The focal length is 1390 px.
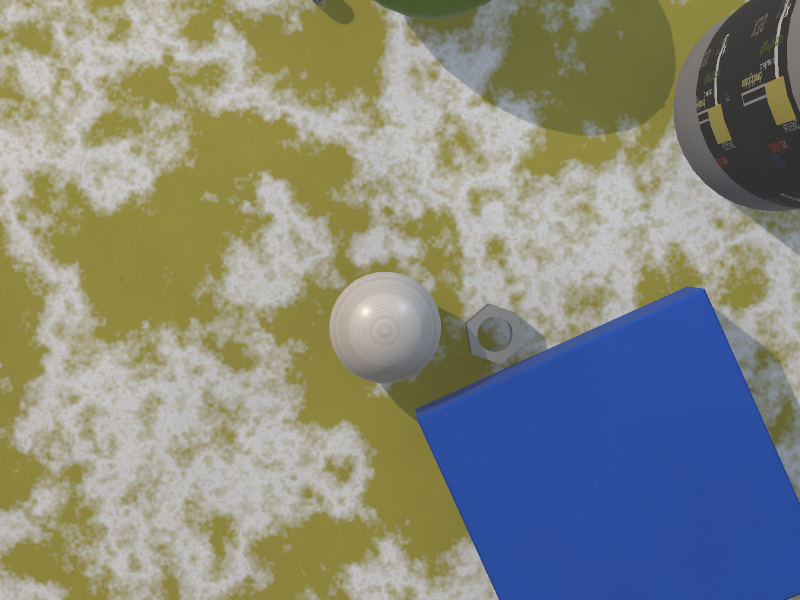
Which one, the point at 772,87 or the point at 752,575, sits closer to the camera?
the point at 772,87

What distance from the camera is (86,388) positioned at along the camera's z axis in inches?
20.33

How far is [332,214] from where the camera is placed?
0.514m

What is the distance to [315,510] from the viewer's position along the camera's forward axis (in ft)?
1.700

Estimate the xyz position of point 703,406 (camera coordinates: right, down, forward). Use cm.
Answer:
(10.6, 3.7, 48.6)

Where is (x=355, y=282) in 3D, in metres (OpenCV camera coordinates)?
(-0.016, -0.006, 0.490)

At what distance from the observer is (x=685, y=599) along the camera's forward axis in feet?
1.604

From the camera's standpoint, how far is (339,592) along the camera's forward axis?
0.519 meters

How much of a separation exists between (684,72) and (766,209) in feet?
0.191

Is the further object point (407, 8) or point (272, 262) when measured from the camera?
point (272, 262)

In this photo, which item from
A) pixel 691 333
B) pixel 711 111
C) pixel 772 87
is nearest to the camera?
pixel 772 87

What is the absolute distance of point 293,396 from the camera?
1.695 ft

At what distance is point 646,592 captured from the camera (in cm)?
48.9

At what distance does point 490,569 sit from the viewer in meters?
0.488

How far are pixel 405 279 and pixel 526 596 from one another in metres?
0.119

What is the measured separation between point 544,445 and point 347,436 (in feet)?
0.251
